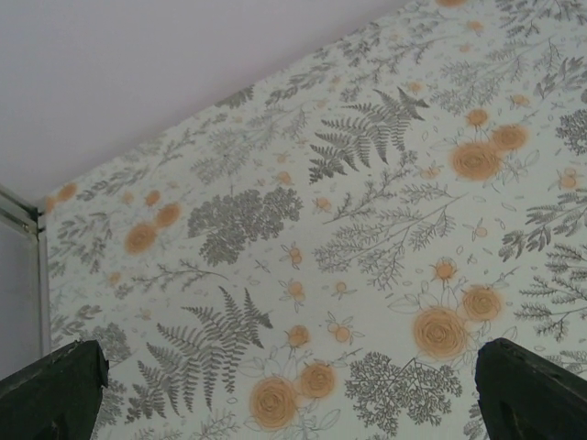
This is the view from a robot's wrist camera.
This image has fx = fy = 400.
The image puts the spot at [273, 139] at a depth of 47.2cm.
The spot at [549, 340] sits 29.8cm from the camera.
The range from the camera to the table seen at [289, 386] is 32.8cm.
